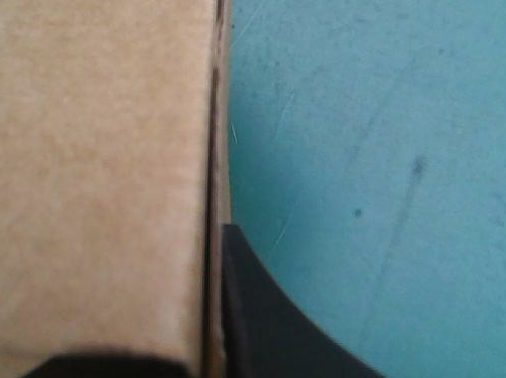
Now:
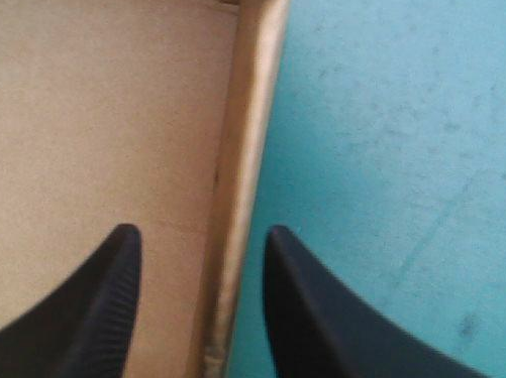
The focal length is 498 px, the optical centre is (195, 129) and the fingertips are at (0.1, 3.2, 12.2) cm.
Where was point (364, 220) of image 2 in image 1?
[339, 87]
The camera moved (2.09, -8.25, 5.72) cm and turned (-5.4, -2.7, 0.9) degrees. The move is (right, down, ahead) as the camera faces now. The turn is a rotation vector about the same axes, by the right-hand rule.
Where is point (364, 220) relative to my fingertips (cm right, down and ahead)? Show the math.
In image 1: (339, 87)
Lens distortion: small
Without the rotation = (339, 87) rotated by (5.4, 2.7, -0.9) degrees = (366, 36)
Disparity in y = 36 - 220 = -184 px
Pixels from centre = 36 - 129 = -93 px
Depth = (focal length * move down - pixels from centre * move ahead) / disparity = (498 * (-8.25) - (-93) * 5.72) / (-184) = (-4108.5 - (-531.96)) / (-184) = -3576.54 / (-184) = 19.4 cm
Right of the camera = (x - centre x) * depth / focal length = (364 - 195) * 19.4 / 498 = 6.6 cm
Down from the camera = (y - centre y) * depth / focal length = (220 - 129) * 19.4 / 498 = 3.5 cm
From the fingertips = (right, down, depth) - fingertips = (6.6, 3.5, 19.4) - (0.1, 3.2, 12.2) = (6.5, 0.3, 7.2) cm
Would closing now pinch that exact spot? no
